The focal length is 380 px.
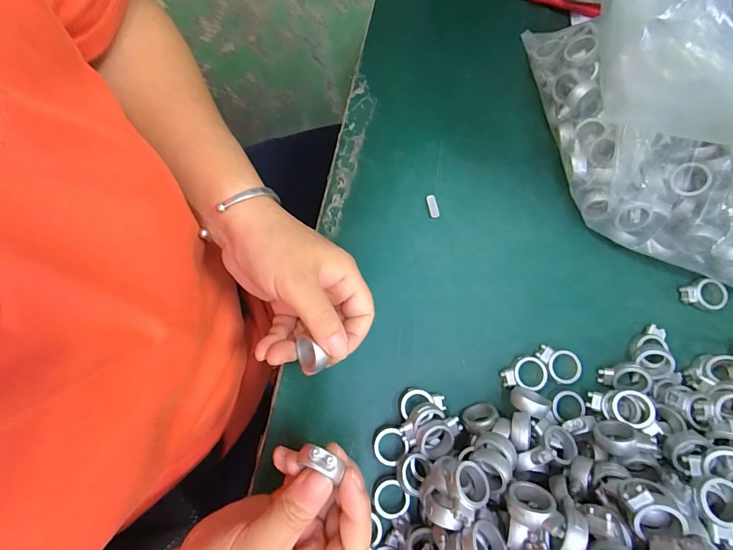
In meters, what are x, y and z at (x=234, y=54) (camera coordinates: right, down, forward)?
(-0.428, -0.717, 1.235)

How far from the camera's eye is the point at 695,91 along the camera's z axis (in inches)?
8.01

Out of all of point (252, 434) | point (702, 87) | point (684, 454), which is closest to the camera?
point (702, 87)

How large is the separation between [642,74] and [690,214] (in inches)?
6.03

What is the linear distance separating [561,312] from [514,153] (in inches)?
5.67

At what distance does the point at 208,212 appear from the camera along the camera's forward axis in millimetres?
248

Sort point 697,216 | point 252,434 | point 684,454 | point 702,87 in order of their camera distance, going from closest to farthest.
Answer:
point 702,87 < point 684,454 < point 697,216 < point 252,434

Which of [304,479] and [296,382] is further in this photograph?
[296,382]

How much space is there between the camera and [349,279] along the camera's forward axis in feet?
0.817

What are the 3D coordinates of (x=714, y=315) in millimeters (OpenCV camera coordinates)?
(287, 33, 314)

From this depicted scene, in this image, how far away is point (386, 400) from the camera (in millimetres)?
295

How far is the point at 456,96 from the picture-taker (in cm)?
34.6

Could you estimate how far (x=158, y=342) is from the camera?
0.679 feet

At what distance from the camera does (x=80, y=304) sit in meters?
0.166

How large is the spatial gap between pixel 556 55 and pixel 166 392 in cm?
39.1

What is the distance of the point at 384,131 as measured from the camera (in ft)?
1.109

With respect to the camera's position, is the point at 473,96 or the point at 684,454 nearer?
the point at 684,454

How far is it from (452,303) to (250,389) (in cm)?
23.0

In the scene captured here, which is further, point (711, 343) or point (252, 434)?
point (252, 434)

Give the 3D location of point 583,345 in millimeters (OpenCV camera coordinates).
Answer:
(175, 57, 306)

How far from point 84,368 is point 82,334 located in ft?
0.053

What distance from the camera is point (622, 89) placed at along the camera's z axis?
0.224 m

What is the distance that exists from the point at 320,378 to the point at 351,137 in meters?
0.207
